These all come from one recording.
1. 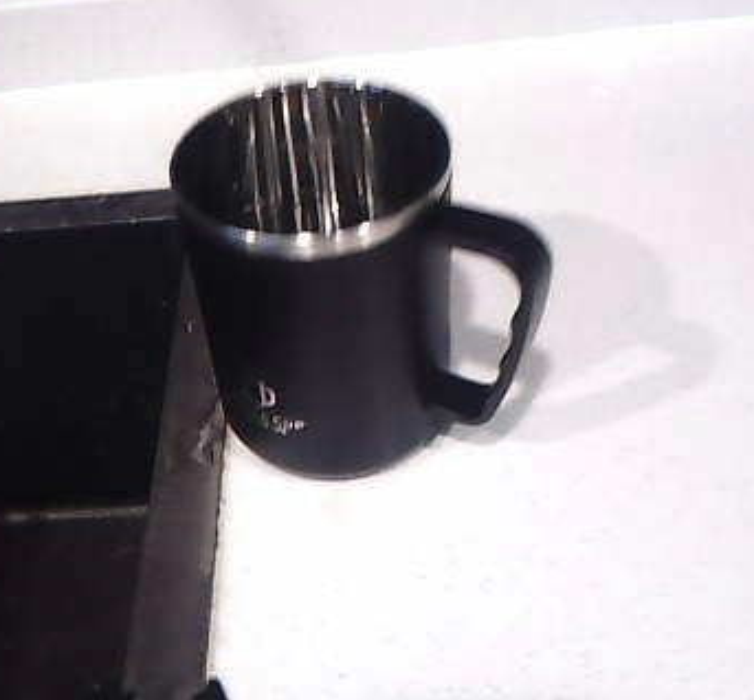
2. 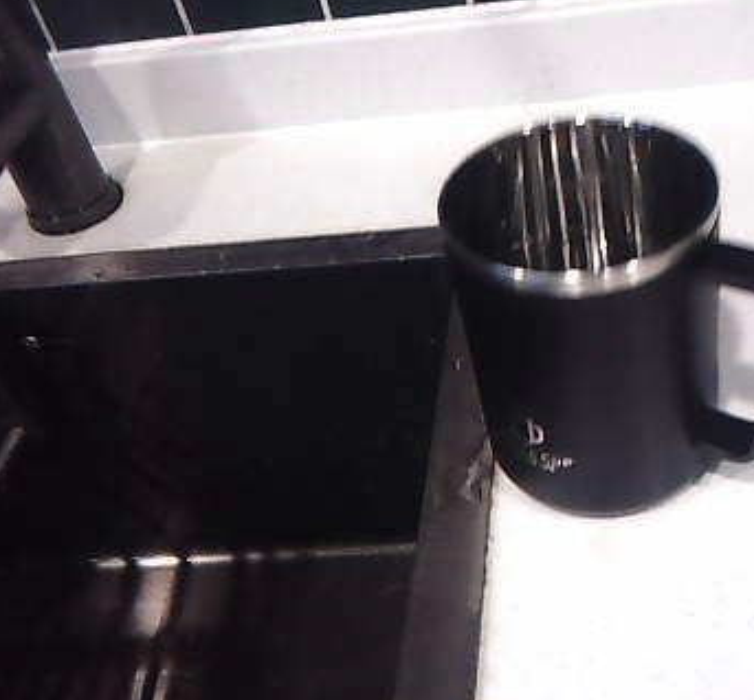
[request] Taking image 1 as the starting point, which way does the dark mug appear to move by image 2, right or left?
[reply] Right.
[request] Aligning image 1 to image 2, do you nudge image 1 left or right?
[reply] Right.
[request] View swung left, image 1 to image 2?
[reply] Yes.
